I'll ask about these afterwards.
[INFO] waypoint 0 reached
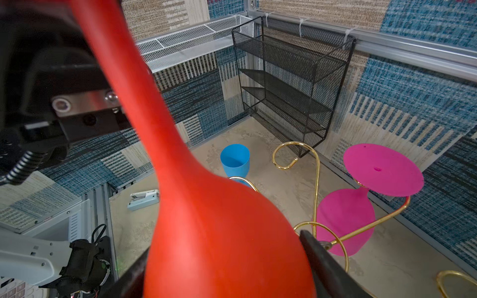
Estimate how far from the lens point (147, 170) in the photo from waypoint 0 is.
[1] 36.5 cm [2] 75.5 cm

[2] 75.5 cm

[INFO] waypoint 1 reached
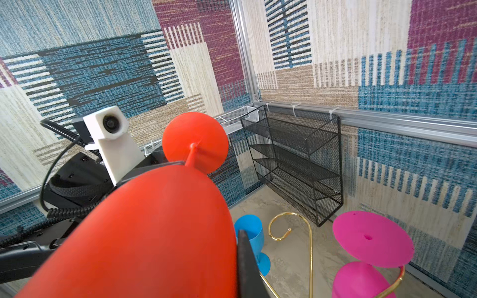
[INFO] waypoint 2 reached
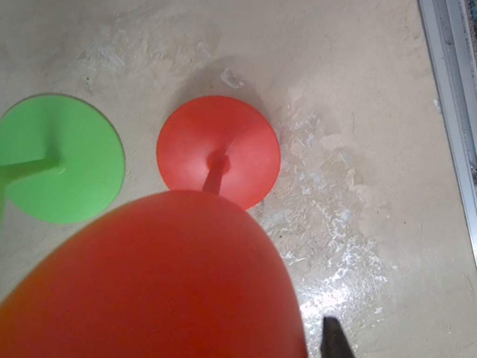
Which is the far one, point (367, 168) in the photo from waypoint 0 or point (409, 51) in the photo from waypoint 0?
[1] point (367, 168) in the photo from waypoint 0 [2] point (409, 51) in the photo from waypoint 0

[2] point (409, 51) in the photo from waypoint 0

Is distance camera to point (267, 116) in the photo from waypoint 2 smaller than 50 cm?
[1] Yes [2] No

[1] Yes

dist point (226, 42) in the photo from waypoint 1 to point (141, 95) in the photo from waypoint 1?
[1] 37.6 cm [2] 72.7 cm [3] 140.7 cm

[1] 37.6 cm

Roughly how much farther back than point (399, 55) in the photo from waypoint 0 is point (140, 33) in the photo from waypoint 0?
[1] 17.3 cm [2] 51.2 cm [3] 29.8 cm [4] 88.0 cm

[1] 17.3 cm

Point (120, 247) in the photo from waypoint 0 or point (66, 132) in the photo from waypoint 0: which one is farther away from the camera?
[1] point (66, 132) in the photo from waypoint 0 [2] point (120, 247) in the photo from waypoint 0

[2] point (120, 247) in the photo from waypoint 0

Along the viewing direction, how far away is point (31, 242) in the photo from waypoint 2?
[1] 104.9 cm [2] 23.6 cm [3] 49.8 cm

[2] 23.6 cm

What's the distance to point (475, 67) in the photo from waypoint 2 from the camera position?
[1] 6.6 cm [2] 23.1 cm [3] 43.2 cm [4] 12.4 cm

[2] 23.1 cm

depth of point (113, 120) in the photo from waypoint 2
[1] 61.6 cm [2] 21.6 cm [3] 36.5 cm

[2] 21.6 cm

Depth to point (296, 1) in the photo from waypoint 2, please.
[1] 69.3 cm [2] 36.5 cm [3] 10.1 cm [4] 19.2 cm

[4] 19.2 cm

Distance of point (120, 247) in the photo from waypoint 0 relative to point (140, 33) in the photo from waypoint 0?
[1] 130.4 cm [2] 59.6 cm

[2] 59.6 cm

